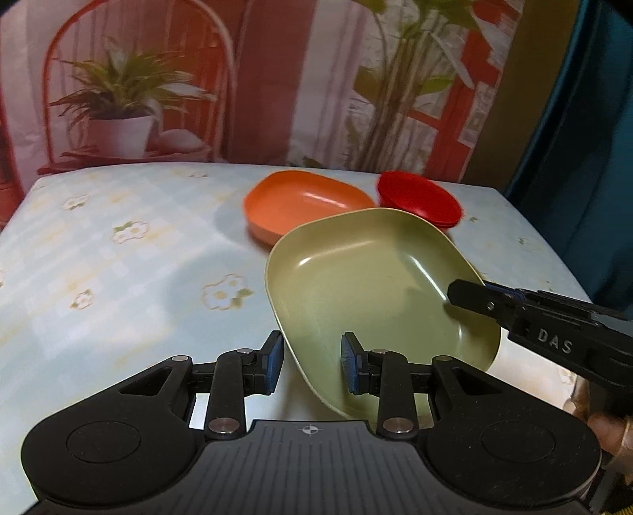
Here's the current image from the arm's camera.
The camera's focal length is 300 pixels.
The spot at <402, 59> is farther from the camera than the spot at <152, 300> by 6.7 inches.
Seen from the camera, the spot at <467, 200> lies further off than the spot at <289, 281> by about 13.0 inches.
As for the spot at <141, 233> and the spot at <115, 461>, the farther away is the spot at <141, 233>.
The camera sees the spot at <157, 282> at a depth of 10.0 inches.
